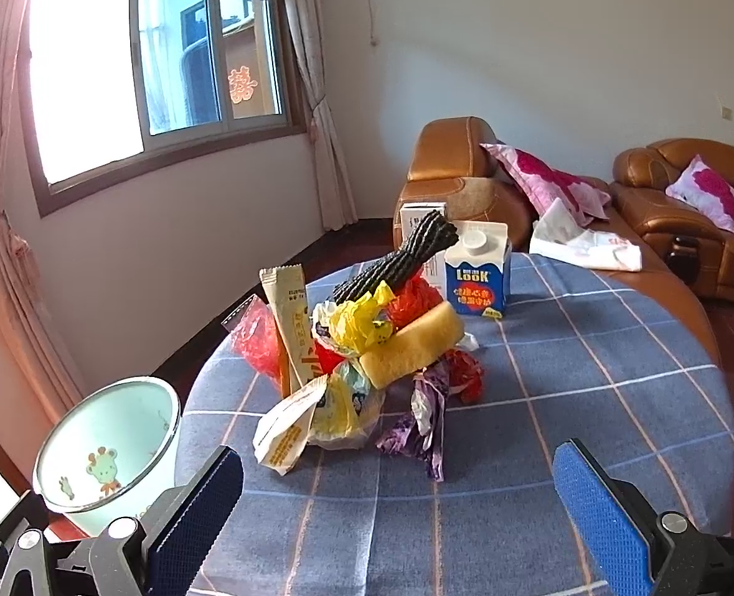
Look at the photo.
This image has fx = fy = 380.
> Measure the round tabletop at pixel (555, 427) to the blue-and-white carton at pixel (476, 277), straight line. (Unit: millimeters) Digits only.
213
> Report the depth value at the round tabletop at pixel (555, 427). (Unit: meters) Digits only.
0.274
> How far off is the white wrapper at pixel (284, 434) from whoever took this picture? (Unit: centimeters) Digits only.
26.7
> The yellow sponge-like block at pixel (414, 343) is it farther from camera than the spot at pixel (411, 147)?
no
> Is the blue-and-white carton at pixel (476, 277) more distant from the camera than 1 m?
no
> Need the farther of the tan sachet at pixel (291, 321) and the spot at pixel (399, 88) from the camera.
spot at pixel (399, 88)
